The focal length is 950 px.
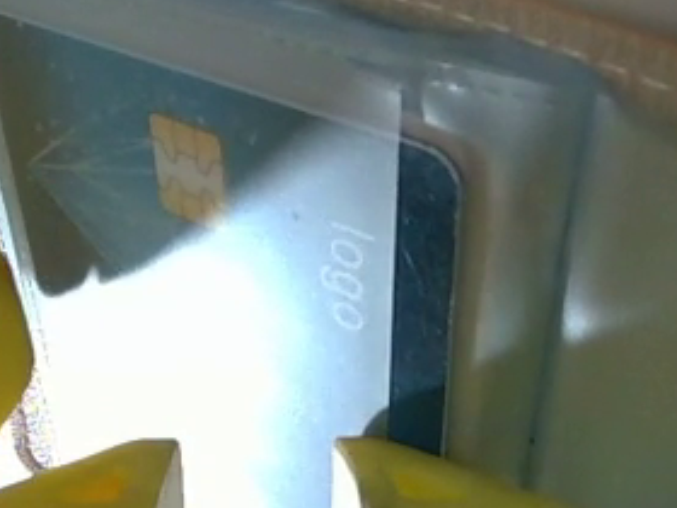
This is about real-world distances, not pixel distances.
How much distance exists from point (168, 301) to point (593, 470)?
0.046m

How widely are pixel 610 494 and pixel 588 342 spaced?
0.015m

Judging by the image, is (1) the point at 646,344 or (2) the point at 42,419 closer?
(1) the point at 646,344

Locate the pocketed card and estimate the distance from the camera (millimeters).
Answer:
(230, 267), 94 millimeters

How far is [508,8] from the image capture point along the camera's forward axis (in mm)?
67

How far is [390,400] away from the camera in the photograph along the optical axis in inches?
3.53

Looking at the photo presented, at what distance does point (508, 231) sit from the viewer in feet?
0.235

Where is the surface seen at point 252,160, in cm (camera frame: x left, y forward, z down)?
(0.8, 8.4, -0.8)

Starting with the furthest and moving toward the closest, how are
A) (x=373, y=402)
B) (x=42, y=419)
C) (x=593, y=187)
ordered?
(x=42, y=419) → (x=373, y=402) → (x=593, y=187)

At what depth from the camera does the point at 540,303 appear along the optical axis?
0.075 metres

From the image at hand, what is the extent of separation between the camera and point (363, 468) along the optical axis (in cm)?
8.6

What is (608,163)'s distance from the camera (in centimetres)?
6.6

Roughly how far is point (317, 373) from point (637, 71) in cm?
4.4

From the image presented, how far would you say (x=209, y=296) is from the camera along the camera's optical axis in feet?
0.324

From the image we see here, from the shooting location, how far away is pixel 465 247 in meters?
0.074

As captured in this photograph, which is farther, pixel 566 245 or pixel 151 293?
pixel 151 293

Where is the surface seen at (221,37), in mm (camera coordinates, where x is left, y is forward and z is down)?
(10, 79, -18)

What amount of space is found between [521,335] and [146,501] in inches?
1.28
